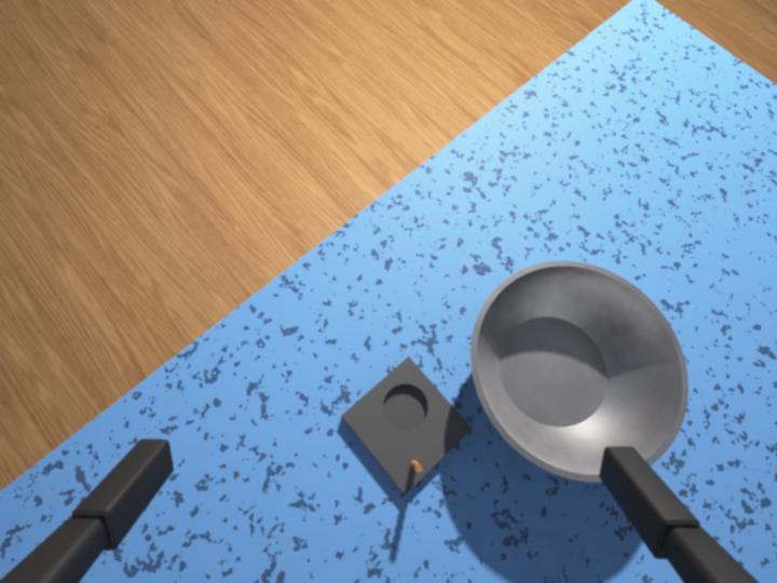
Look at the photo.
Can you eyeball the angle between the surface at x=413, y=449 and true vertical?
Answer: Approximately 90 deg
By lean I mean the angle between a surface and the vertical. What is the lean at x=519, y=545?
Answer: Approximately 90 deg
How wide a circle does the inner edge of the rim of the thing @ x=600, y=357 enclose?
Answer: Approximately 0.153 meters
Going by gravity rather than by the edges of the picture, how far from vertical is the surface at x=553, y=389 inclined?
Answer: Approximately 90 deg
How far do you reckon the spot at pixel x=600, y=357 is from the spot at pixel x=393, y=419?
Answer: Approximately 0.186 meters
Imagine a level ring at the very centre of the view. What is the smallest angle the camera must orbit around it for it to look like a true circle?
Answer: Approximately 18 deg
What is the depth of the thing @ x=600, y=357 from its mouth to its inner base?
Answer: Approximately 0.045 meters
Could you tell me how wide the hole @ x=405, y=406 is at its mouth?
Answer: Approximately 0.037 meters
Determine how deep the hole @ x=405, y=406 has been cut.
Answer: Approximately 0.006 meters
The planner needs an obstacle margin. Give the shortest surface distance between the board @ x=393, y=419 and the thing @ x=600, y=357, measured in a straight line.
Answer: Approximately 0.025 meters
